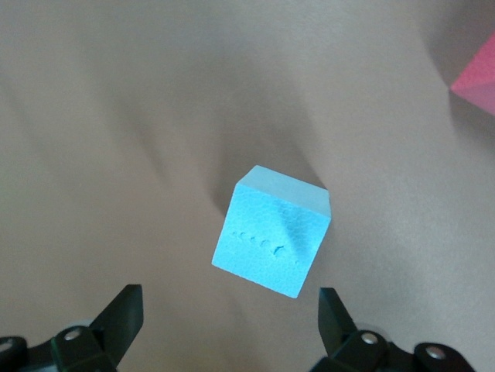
When passing the light blue block near 279,215 over to the pink block near 475,84, does the object travel rightward in the photo? Answer: yes
Scanning the photo from the right edge inward, does the pink block near 475,84 show up later than the light blue block near 279,215? Answer: no
